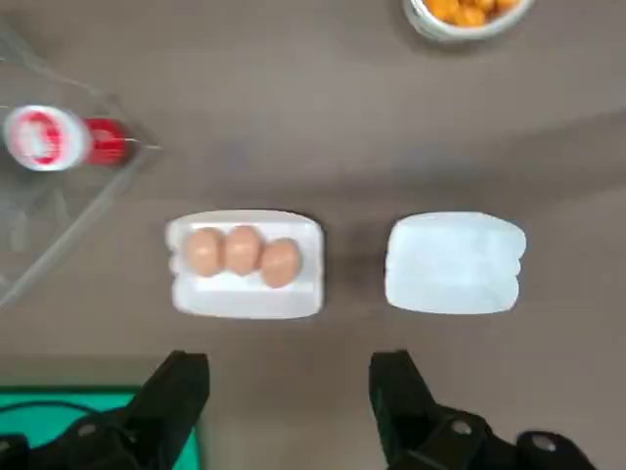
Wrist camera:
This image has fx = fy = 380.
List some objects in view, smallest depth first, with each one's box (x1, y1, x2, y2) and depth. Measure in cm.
1. red white bottle: [4, 106, 129, 171]; 32.3 cm
2. orange food piece: [454, 6, 486, 27]; 34.7 cm
3. white bowl: [403, 0, 534, 43]; 34.9 cm
4. brown egg: [260, 238, 302, 288]; 41.9 cm
5. brown egg: [224, 225, 263, 276]; 42.0 cm
6. brown egg: [185, 228, 223, 277]; 42.3 cm
7. white rectangular tray: [166, 210, 324, 319]; 45.4 cm
8. clear plastic container: [0, 19, 158, 307]; 45.5 cm
9. green tray: [0, 391, 201, 470]; 52.8 cm

